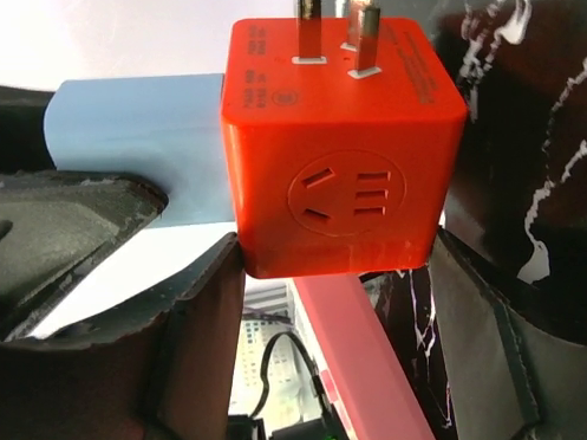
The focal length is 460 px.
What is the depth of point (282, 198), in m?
0.11
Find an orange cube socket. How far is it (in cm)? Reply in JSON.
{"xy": [339, 159], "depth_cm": 10.9}
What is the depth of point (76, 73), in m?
0.42
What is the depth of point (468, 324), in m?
0.10
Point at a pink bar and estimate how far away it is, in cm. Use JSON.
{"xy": [386, 419], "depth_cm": 18.9}
